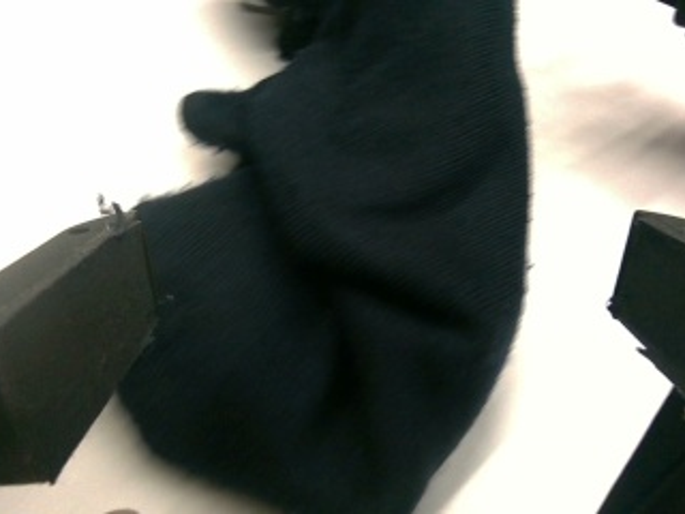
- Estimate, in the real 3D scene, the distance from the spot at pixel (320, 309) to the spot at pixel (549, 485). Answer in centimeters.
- The segment joining the spot at pixel (320, 309) and the spot at pixel (549, 485) has a length of 8.4 cm.
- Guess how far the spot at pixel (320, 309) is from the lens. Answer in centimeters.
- In camera coordinates, the spot at pixel (320, 309) has a depth of 11.6 cm.
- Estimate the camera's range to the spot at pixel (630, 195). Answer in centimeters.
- The z-distance from the camera to the spot at pixel (630, 195) is 22.5 cm.
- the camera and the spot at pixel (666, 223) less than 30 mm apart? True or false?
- false
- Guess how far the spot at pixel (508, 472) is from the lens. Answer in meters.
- Looking through the camera, the spot at pixel (508, 472) is about 0.130 m away.
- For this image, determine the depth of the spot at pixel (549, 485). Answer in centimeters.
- The z-distance from the camera to the spot at pixel (549, 485) is 12.9 cm.
